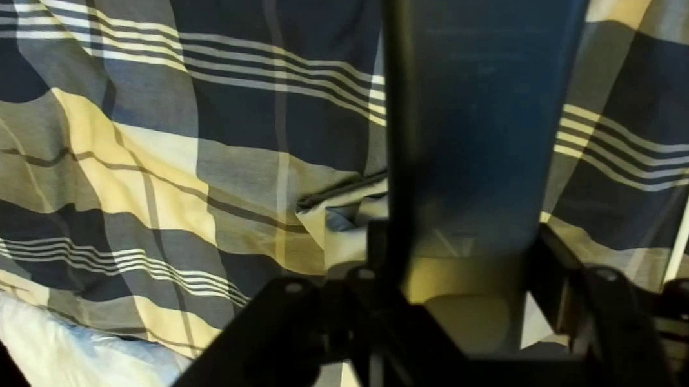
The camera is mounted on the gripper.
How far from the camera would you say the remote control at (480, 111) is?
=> 122 mm.
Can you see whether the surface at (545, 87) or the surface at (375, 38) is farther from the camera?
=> The surface at (375, 38).
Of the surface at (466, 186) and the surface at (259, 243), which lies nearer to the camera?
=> The surface at (466, 186).
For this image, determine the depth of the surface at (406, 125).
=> 129 mm.
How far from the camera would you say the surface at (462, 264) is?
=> 151 mm.
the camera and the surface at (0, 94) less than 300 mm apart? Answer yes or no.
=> No.
